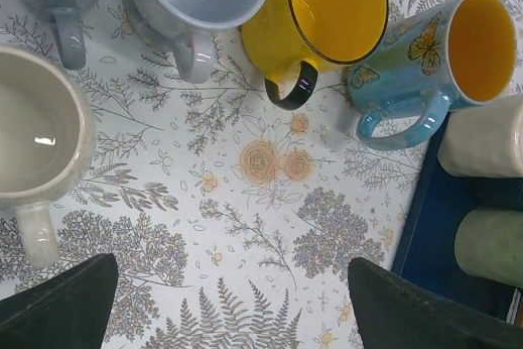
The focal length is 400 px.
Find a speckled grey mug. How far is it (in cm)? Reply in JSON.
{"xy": [8, 126], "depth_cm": 27.1}
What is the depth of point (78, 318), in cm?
11.3
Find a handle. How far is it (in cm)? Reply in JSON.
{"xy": [438, 102], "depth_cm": 30.2}
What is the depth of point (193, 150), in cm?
33.2
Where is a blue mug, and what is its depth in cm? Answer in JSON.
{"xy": [442, 61], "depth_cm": 28.6}
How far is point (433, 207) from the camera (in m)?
0.456
